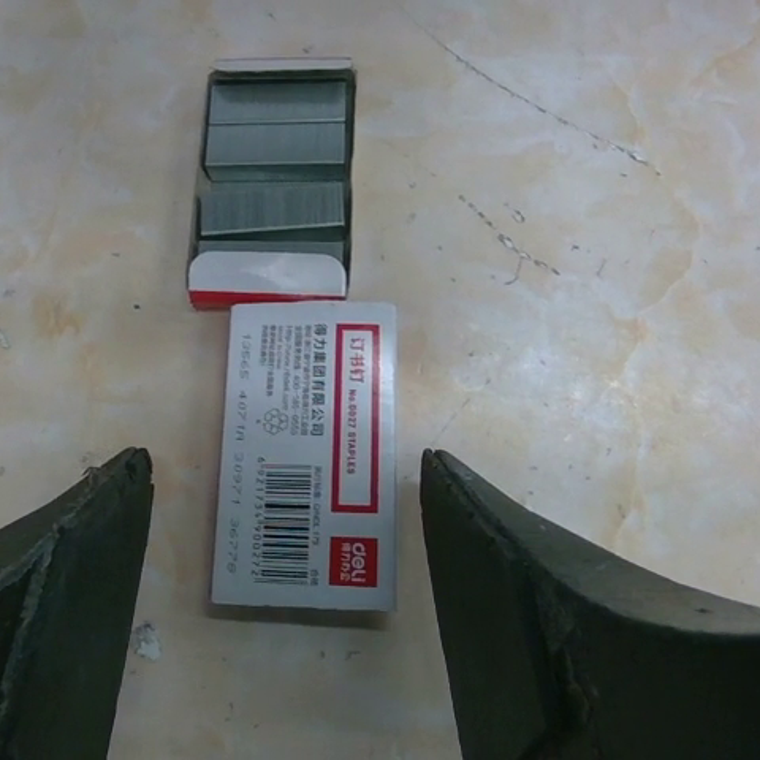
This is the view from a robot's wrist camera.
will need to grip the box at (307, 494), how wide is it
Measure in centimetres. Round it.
Around 4 cm across.
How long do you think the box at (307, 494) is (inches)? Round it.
That's around 3 in.
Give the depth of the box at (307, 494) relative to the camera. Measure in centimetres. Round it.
Roughly 15 cm.
